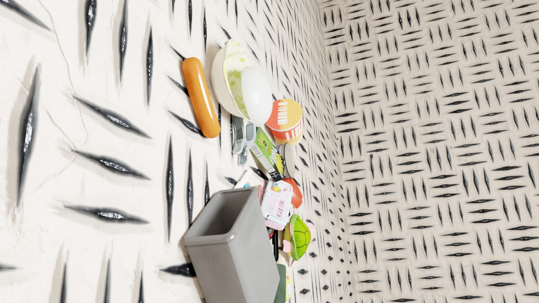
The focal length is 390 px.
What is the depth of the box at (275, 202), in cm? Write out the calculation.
Edge pixels: (280, 180), (273, 229)
True size ≈ 13.6 cm
Size in the image = √((280 - 273)² + (229 - 180)²) = 49 px
Depth = focal length × true size / size in the image = 390 × 13.6 / 49 = 108.2 cm
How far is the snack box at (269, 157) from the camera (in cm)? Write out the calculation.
Edge pixels: (255, 137), (283, 178)
True size ≈ 13.9 cm
Size in the image = √((283 - 255)² + (178 - 137)²) = 50 px
Depth = focal length × true size / size in the image = 390 × 13.9 / 50 = 108.4 cm
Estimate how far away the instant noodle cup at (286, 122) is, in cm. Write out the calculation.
Edge pixels: (284, 98), (284, 143)
True size ≈ 14.6 cm
Size in the image = 143 - 98 = 45 px
Depth = focal length × true size / size in the image = 390 × 14.6 / 45 = 126.5 cm
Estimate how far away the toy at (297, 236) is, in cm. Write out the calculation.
Edge pixels: (293, 207), (289, 266)
True size ≈ 18.6 cm
Size in the image = √((293 - 289)² + (266 - 207)²) = 59 px
Depth = focal length × true size / size in the image = 390 × 18.6 / 59 = 122.9 cm
